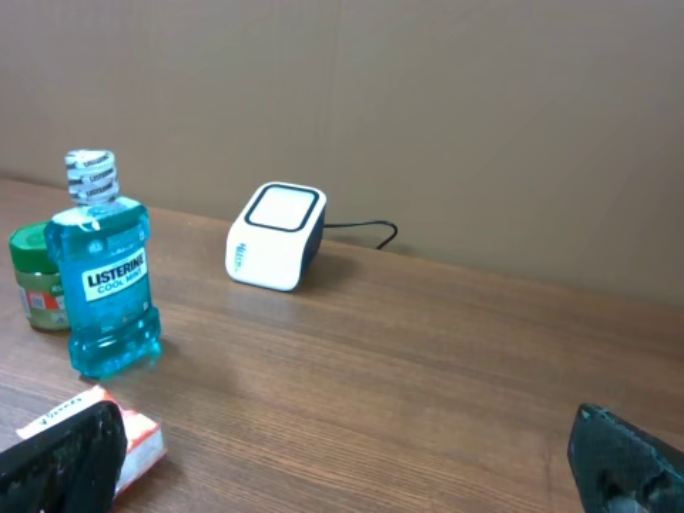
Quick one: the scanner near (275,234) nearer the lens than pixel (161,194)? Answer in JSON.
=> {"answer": true}
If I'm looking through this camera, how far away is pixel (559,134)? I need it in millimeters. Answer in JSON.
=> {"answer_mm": 552}
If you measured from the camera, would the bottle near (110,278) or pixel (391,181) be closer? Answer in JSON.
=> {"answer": "bottle near (110,278)"}
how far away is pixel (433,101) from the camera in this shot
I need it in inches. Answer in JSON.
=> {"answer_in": 22.7}
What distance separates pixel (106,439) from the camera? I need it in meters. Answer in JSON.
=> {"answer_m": 0.089}
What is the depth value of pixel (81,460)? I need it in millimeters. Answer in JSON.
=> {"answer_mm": 81}
